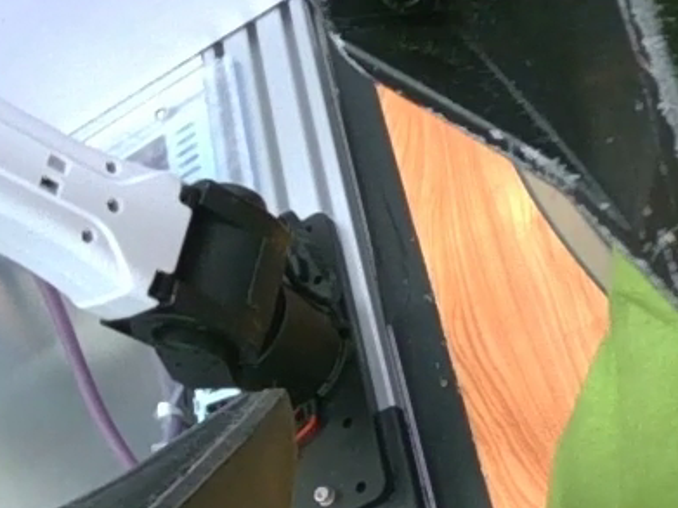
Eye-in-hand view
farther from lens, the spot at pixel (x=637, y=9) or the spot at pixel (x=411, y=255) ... the spot at pixel (x=411, y=255)
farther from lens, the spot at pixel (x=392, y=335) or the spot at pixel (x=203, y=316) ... the spot at pixel (x=392, y=335)
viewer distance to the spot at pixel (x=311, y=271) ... 68 cm
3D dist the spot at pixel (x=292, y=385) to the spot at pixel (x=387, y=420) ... 6 cm
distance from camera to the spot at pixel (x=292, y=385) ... 62 cm
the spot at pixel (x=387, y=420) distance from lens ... 61 cm
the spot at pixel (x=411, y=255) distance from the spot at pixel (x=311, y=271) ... 6 cm
